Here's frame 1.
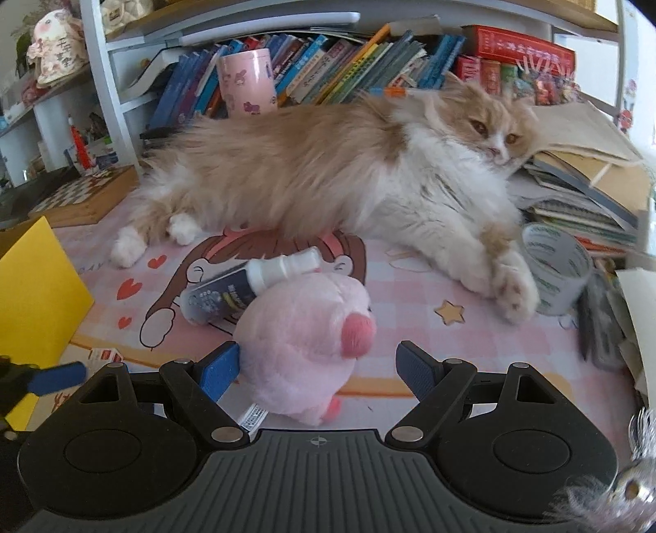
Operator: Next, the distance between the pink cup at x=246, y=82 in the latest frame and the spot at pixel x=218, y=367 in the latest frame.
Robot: 43.5 centimeters
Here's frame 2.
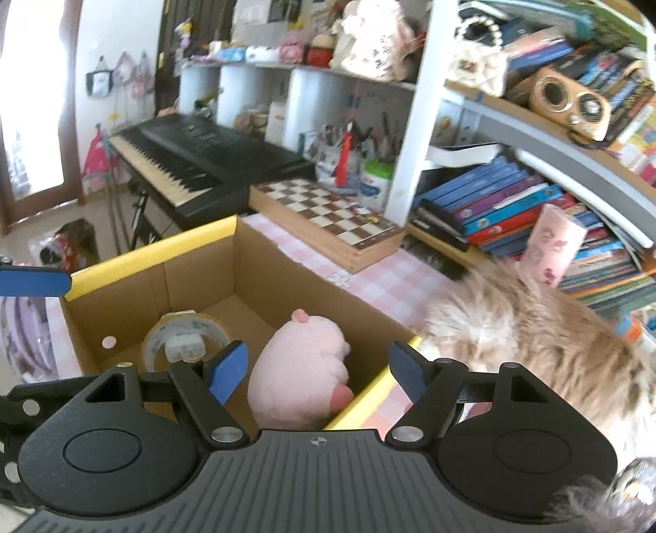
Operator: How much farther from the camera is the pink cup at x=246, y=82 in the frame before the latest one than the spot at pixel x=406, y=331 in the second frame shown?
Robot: 16.2 centimeters
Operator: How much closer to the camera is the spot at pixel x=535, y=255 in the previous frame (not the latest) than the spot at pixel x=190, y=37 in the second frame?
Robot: 111.4 centimeters
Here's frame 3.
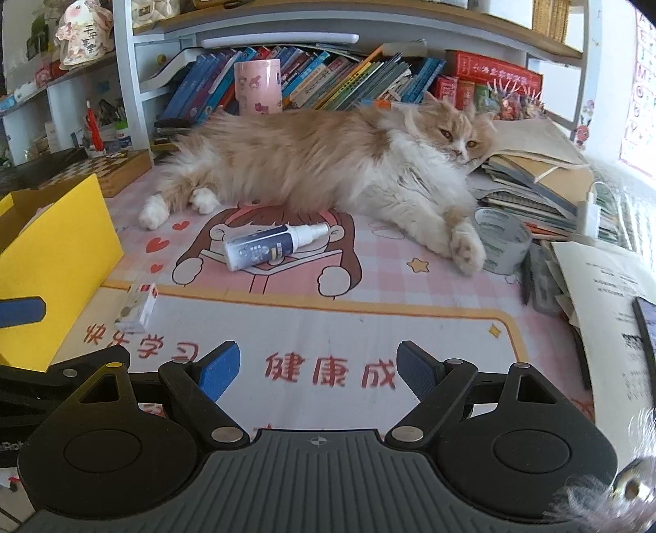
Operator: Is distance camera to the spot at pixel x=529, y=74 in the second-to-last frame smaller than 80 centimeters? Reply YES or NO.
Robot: YES
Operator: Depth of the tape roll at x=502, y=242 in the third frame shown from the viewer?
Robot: 28.5 centimeters
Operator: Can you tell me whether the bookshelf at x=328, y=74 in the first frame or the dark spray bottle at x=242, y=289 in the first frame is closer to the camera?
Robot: the dark spray bottle
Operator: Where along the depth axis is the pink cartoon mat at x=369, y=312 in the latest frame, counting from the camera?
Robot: 27.1 centimeters
